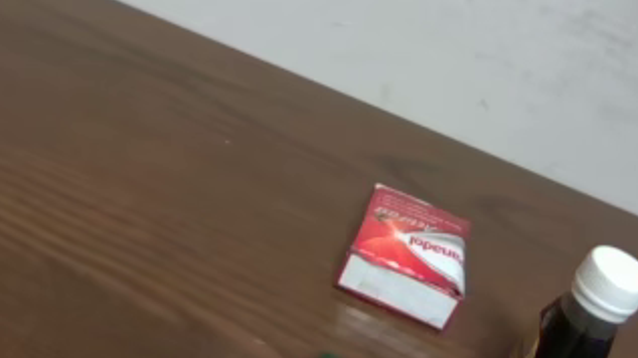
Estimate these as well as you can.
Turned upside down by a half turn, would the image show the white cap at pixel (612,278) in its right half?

no

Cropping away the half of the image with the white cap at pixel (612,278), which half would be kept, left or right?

left

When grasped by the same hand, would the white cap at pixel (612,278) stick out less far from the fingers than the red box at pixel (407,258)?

yes

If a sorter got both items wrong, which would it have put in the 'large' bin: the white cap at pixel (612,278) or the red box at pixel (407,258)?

the white cap

